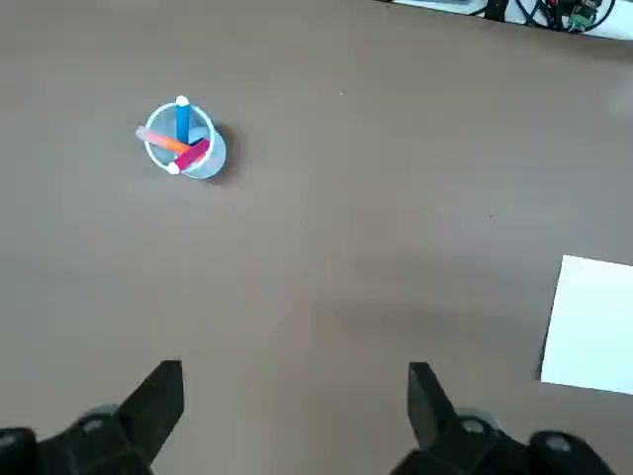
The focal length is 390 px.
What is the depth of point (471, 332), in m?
0.622
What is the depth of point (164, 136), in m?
0.506
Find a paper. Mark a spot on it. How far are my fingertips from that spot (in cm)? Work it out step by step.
Where the fingertips would meet: at (297, 367), depth ≈ 15.6 cm
Paper: at (589, 335), depth ≈ 62.7 cm
Ahead = object depth − fingertip depth = 62.7 − 15.6 = 47.1 cm
Right of the fingertips ≈ 45.7 cm
Down from the fingertips ≈ 10.3 cm
Straight-line distance = √(ahead² + right² + down²) = √(47.1² + 45.7² + 10.3²) = 66.4 cm
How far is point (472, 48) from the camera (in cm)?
59.2
